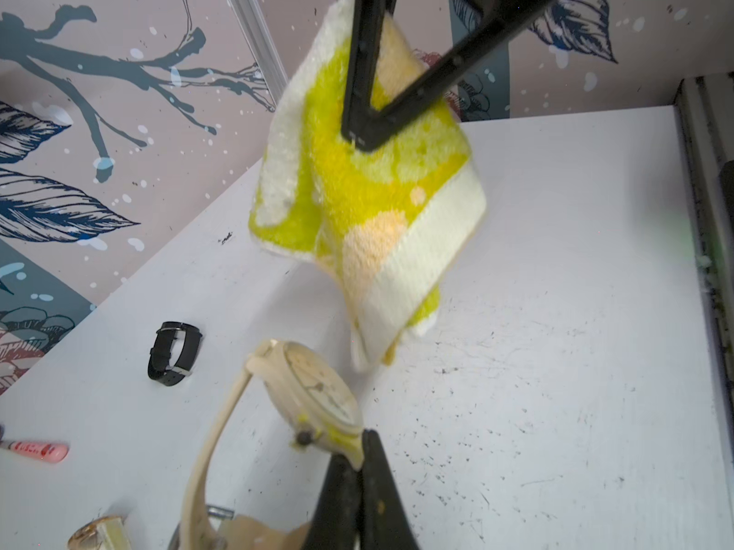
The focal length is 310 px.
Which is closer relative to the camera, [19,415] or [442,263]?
[442,263]

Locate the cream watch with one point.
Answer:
[322, 390]

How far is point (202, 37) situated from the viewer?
0.59m

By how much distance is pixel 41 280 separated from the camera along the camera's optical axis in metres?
0.45

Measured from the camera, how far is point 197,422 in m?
0.29

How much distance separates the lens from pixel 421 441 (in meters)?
0.23

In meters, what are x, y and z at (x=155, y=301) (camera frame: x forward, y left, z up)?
(0.449, 0.315, -0.037)

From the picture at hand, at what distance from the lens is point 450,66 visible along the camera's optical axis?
0.11 metres

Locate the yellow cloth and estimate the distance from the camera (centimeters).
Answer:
(371, 204), 12.5 centimeters

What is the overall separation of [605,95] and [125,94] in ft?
2.56

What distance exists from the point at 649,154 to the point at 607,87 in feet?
0.60

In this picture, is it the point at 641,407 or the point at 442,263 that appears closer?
the point at 442,263

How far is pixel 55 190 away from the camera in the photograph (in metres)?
0.45

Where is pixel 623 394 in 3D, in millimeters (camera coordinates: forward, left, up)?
(219, -174, -76)

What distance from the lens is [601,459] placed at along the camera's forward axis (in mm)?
199

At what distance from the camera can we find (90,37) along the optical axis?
45.5cm

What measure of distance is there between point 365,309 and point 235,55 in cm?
74.7

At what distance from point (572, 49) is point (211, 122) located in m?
0.65

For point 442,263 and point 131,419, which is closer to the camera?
point 442,263
